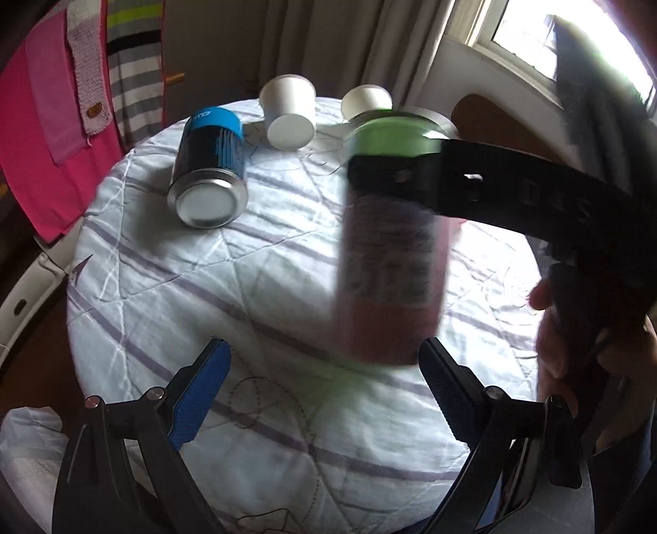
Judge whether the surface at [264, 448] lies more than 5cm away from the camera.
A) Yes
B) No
A
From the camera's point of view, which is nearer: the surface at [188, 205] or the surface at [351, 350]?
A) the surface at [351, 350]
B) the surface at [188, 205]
A
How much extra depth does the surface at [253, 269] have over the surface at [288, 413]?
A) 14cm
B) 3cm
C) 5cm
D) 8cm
C
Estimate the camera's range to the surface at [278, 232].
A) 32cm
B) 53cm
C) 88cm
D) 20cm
D
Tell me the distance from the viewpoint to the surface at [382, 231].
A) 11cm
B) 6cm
A
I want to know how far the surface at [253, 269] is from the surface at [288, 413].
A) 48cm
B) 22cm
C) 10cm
C
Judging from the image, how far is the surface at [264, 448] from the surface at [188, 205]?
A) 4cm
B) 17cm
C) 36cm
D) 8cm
B
